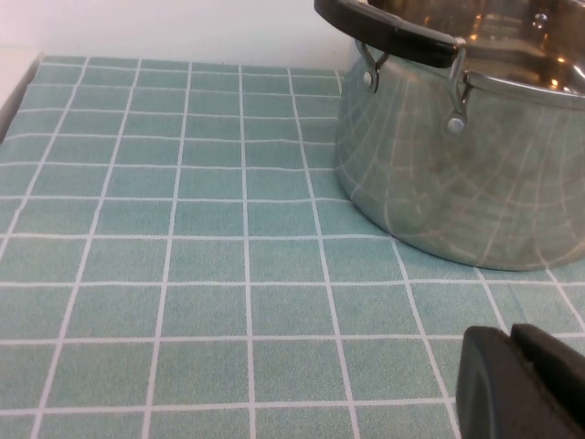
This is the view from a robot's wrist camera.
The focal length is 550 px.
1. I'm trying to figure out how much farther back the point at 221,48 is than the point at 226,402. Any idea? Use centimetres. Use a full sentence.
The point at 221,48 is farther from the camera than the point at 226,402 by 31.7 cm.
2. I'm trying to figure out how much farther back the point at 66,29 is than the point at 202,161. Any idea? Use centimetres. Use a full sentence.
The point at 66,29 is farther from the camera than the point at 202,161 by 12.6 cm.
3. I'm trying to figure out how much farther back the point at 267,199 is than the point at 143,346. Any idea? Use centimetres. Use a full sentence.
The point at 267,199 is farther from the camera than the point at 143,346 by 10.9 cm.
